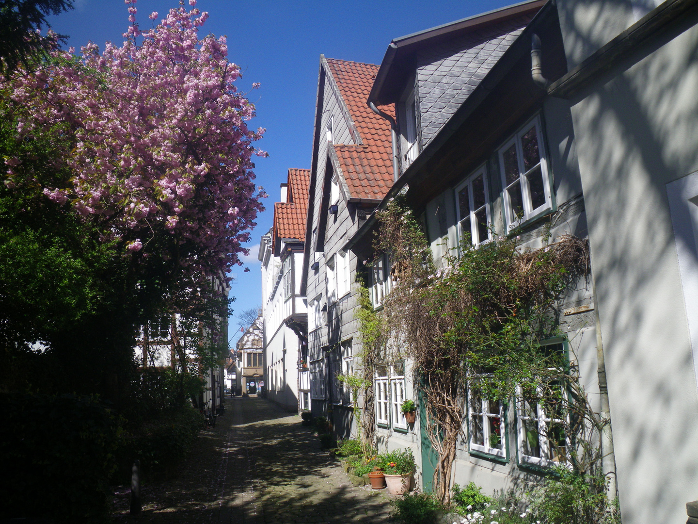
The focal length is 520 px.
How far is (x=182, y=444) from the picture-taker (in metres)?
11.0

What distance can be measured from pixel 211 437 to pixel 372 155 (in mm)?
11456

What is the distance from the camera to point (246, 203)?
11.6 meters

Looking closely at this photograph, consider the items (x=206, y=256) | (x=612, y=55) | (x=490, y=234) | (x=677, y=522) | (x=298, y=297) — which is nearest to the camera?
(x=677, y=522)

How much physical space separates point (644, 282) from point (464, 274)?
2.51m

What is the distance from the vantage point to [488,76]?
5.77 meters

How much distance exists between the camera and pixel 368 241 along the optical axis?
11391 millimetres

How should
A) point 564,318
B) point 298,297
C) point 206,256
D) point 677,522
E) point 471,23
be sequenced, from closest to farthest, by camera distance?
1. point 677,522
2. point 564,318
3. point 471,23
4. point 206,256
5. point 298,297

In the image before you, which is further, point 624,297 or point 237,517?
point 237,517

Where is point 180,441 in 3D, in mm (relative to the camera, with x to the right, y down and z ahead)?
(-3554, 3779, 10977)

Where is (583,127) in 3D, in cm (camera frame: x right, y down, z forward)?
(195, -112, 433)

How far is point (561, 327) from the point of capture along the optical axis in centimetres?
510

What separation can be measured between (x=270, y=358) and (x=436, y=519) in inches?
1507

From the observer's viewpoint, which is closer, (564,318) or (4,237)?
(564,318)

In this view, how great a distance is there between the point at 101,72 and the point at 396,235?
22.8ft

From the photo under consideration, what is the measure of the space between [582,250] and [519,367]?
4.05 feet

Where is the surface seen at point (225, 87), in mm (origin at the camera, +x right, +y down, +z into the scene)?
(-2611, -3674, 10969)

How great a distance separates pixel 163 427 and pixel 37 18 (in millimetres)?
8385

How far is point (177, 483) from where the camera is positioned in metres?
10.4

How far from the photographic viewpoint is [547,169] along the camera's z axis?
5.40m

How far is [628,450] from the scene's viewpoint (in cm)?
375

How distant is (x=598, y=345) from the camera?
4.49 meters

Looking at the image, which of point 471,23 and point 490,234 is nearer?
point 490,234
